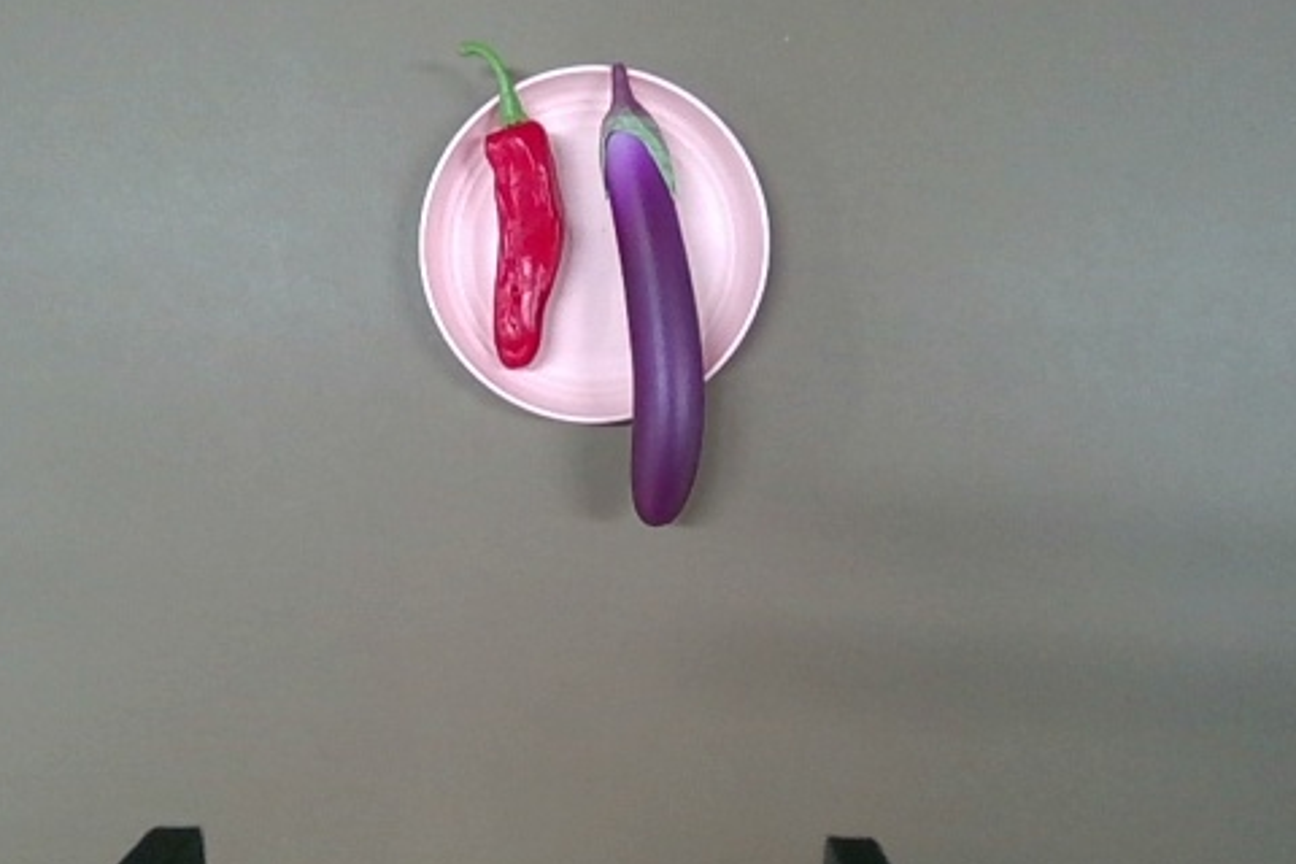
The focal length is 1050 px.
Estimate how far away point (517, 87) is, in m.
0.581
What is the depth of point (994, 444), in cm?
62.2
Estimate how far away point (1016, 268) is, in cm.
60.8
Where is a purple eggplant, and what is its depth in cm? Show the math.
Pixel: (635, 152)
Edge pixels: (638, 104), (675, 516)
Span in the image = √((675 − 638)² + (516 − 104)²) = 414 px
True span ≈ 22.2 cm
Distance from the camera = focal length × true span / span in the image = 1050 × 22.2 / 414 = 56.3 cm
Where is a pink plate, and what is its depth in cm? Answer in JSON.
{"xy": [576, 382], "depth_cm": 61.8}
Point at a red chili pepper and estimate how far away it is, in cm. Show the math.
Pixel: (522, 155)
Edge pixels: (506, 72), (537, 351)
Span in the image = √((537 − 506)² + (351 − 72)²) = 281 px
True span ≈ 15.3 cm
Distance from the camera = focal length × true span / span in the image = 1050 × 15.3 / 281 = 57.2 cm
